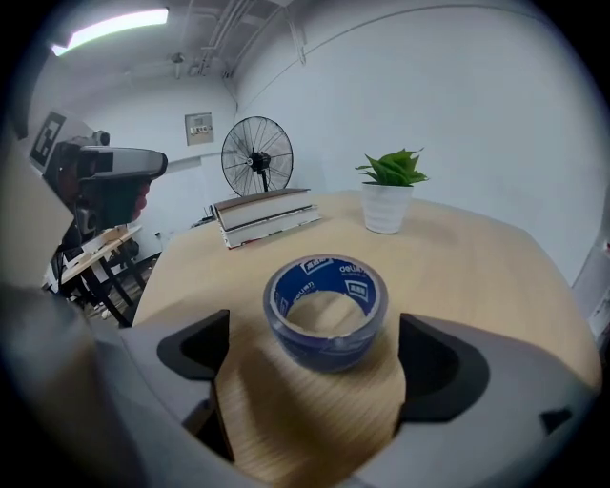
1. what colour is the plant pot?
White
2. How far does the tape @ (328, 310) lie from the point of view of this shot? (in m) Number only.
0.13
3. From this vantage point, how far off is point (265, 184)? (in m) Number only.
1.28
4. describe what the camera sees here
A wrist or gripper camera looks over a light wood table holding a roll of tape, a potted plant and some books, with a fan and another gripper-like device in the background.
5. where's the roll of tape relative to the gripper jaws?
It's on the table, just ahead of and between the two gripper jaws.
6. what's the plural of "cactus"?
Cacti or cactuses
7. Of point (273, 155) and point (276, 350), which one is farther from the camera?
point (273, 155)
